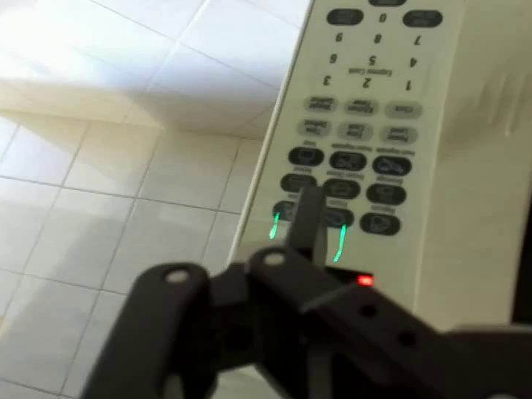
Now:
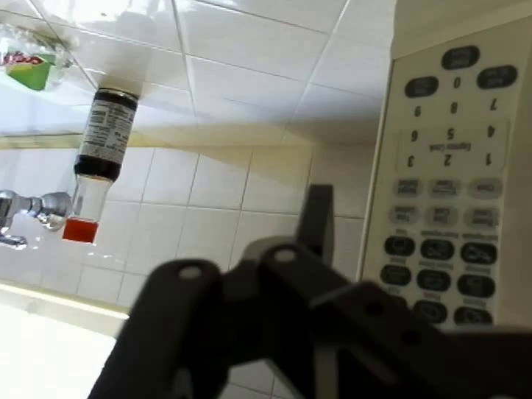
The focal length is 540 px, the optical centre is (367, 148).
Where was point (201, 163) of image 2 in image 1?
[20, 135]
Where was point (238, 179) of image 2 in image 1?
[62, 159]
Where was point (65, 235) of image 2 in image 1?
out of view
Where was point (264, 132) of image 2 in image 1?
[109, 103]
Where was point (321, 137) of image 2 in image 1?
[173, 119]
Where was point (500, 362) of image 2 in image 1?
on the gripper
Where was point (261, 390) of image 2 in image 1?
[49, 390]
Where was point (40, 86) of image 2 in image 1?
out of view
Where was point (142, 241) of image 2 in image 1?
out of view
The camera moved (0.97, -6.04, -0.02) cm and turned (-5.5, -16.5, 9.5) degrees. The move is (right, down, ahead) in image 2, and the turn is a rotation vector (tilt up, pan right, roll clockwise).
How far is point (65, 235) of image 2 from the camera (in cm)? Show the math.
Match in image 1: out of view, so can't triangulate
Estimated depth ≈ 57.3 cm
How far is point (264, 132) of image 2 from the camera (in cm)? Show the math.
Match in image 1: (109, 103)
Lens distortion: small
With the camera's turn undone = (109, 103) rotated by (5.5, 16.5, -9.5) degrees = (272, 84)
Shift in y = 84 − 132 = -48 px
Pixels from centre = 84 − 148 = -64 px
Depth = (focal length × move down − pixels from centre × move ahead) ÷ shift = (540 × (-6.04) − (-64) × (-0.02)) ÷ (-48) = (-3261.6 − 1.28) ÷ (-48) = -3262.88 ÷ (-48) = 68.0 cm
